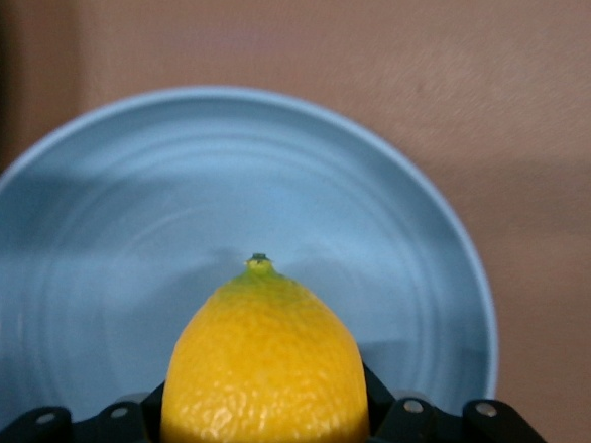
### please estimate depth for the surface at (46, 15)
145 mm

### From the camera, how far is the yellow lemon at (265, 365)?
94 mm

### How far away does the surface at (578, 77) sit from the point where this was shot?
146 mm

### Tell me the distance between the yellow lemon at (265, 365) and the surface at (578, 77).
156 mm

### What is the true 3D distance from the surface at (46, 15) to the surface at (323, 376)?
160 mm

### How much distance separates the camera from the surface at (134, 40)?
146 mm

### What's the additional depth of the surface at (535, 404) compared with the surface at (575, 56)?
23 mm

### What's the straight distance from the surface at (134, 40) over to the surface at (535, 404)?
224 mm

